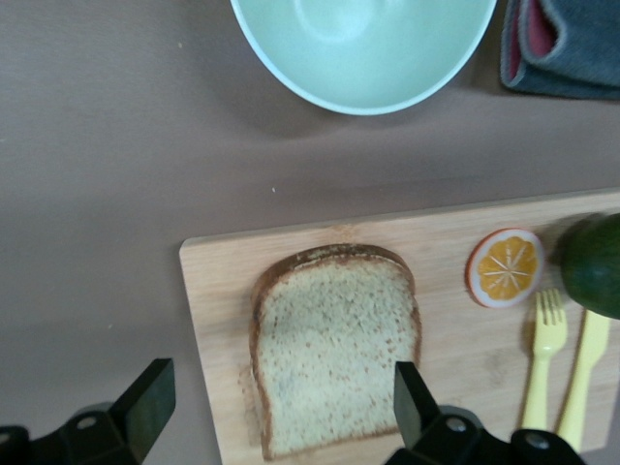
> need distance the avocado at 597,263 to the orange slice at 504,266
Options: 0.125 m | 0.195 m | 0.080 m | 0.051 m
0.051 m
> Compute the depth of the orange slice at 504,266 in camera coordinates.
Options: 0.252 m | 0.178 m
0.252 m
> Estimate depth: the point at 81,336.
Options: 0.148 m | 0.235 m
0.235 m
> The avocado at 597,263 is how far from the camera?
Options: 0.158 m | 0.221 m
0.221 m
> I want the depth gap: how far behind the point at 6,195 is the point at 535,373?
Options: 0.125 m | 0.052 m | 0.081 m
0.081 m
